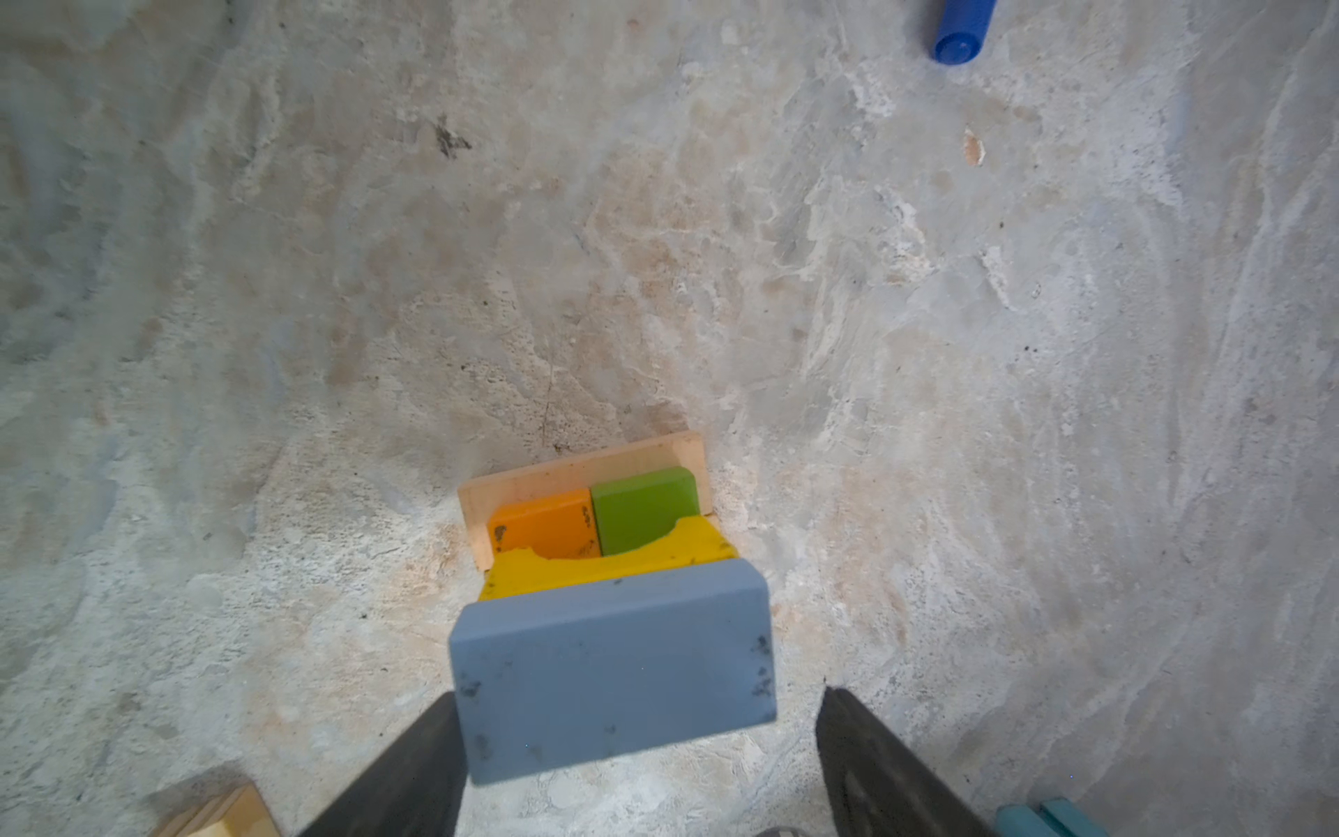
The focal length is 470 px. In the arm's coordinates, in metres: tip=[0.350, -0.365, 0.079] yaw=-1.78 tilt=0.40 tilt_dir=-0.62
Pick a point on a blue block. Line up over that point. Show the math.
Blue block: at (602, 669)
Where the gripper would land: (641, 717)
Error right in the picture: about -0.009 m
Error up in the picture: about 0.012 m
Picture right, in the arm's axes = (cos(yaw), sin(yaw)) = (cos(-1.78), sin(-1.78)) = (-0.208, -0.978)
Picture up, in the arm's axes = (-sin(yaw), cos(yaw)) = (0.978, -0.208)
Move = error right * picture right + error up * picture up = -0.009 * (-0.208, -0.978) + 0.012 * (0.978, -0.208) = (0.014, 0.006) m
New position = tip + move = (0.350, -0.365) + (0.014, 0.006) = (0.364, -0.359) m
Distance to move = sqrt(0.014^2 + 0.006^2) = 0.015 m
Lined up before moving (within 0.02 m)? 0.015 < 0.02, so yes
